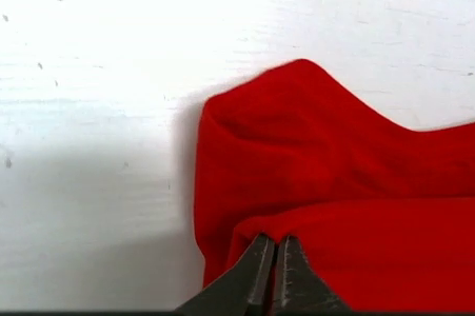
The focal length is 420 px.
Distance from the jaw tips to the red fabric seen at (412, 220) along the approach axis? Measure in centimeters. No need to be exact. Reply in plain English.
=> Along the gripper's pointing direction, the red fabric seen at (412, 220) lies ahead of the fingertips by 5 cm.
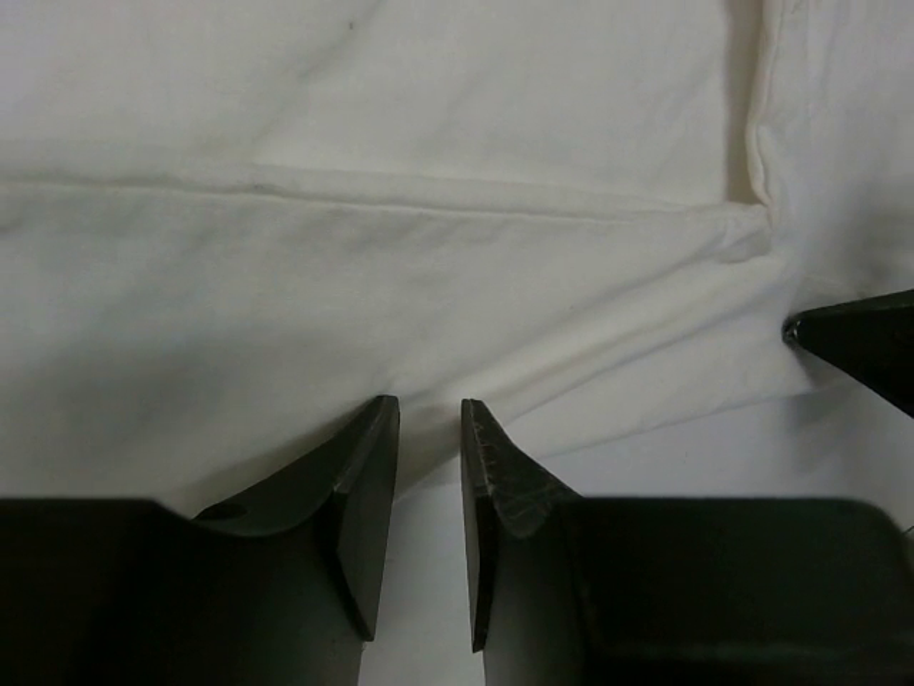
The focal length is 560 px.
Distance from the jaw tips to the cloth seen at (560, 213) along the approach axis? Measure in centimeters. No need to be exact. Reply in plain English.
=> Along the gripper's pointing direction, the cloth seen at (560, 213) lies ahead of the fingertips by 6 cm.
